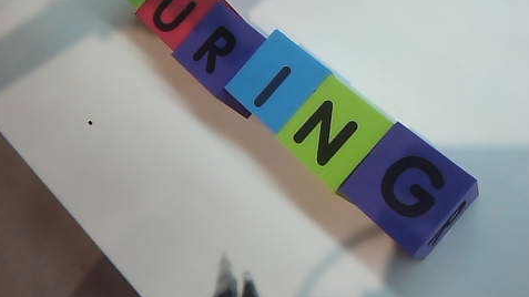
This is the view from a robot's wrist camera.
Input: To drag the purple block at x=407, y=186 across to the blue block at x=280, y=78, does it go up or down in the image?
(1) up
(2) down
Output: 1
Input: Would the gripper's fingertips stop short of the purple block at x=407, y=186 on a forward move of 0.3 metres?
(1) No
(2) Yes
Output: 1
Input: Which way along the image's horizontal axis does the purple block at x=407, y=186 need to go to meet the blue block at x=280, y=78? Pick left or right.
(1) right
(2) left
Output: 2
